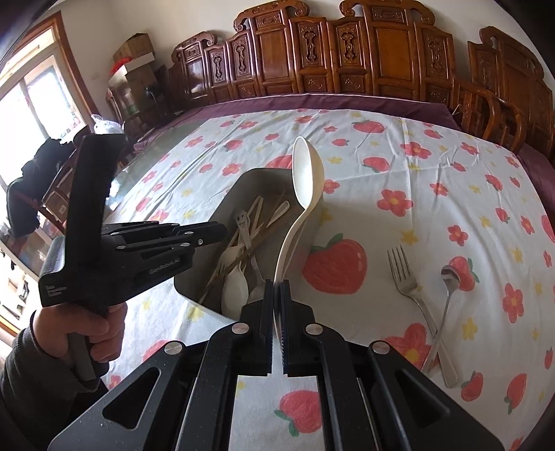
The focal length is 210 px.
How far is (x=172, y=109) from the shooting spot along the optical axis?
4.908 feet

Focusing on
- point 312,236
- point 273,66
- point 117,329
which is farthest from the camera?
point 273,66

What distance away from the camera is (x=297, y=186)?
0.172 meters

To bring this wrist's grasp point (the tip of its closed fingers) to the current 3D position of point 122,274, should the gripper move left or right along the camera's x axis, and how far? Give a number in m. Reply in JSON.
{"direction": "left", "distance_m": 0.090}

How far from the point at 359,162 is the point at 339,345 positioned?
354 mm

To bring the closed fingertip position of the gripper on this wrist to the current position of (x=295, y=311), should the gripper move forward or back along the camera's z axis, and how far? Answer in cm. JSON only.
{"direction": "back", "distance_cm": 3.5}

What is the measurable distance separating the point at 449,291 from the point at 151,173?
724 mm

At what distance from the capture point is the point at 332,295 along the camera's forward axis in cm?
22.1

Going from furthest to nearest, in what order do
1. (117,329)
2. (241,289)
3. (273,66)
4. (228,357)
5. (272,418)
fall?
(273,66)
(241,289)
(272,418)
(117,329)
(228,357)

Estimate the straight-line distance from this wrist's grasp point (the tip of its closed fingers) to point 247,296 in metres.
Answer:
0.114

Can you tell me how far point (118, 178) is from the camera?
638 mm

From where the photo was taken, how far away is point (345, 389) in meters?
0.047

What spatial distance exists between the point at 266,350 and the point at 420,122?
62.3 cm

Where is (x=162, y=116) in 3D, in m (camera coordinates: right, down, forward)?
(-0.954, -0.984, 1.409)

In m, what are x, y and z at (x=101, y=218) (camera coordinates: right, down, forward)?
(-0.102, -0.009, 0.093)

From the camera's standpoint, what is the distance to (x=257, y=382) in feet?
0.584

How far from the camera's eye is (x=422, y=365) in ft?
0.477

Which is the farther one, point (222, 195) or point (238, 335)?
point (222, 195)

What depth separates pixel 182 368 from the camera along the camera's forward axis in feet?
0.194

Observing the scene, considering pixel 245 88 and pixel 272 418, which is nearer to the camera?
pixel 272 418

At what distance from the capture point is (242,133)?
54.1 centimetres

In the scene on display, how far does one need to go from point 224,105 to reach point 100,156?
1411 millimetres

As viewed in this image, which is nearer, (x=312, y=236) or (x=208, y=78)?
(x=312, y=236)

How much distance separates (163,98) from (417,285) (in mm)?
1994

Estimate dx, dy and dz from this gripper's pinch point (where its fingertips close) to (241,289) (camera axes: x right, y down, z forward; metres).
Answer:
(-0.040, 0.026, 0.104)

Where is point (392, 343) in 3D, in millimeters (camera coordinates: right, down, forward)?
(116, 109, 171)

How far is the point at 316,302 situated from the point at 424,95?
1185mm
